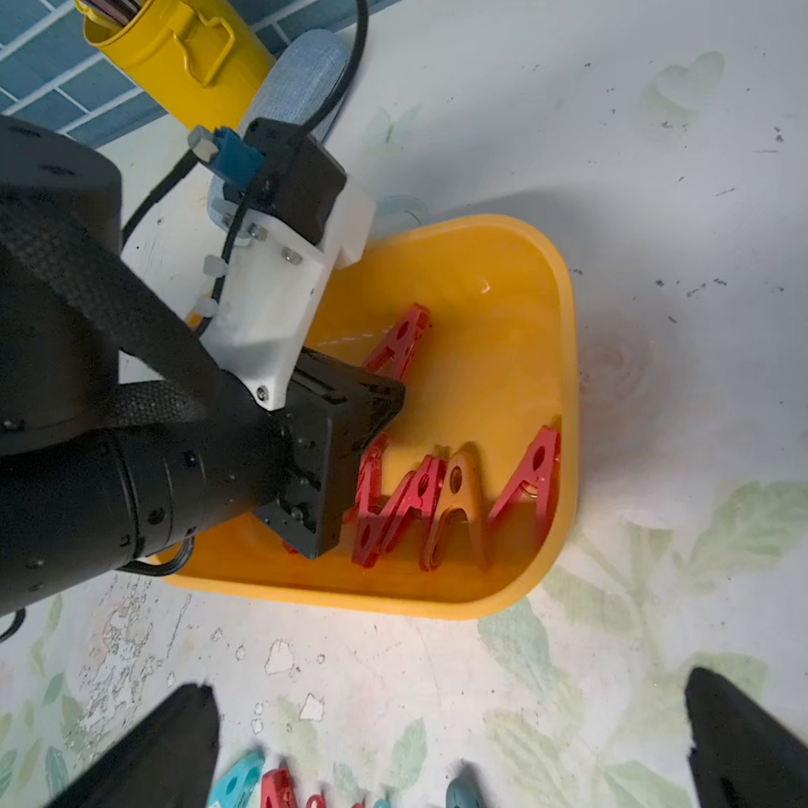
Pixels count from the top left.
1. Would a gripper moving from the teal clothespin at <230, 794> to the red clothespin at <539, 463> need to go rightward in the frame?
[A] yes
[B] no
A
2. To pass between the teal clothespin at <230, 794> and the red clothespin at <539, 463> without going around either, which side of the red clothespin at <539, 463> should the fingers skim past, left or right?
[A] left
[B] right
A
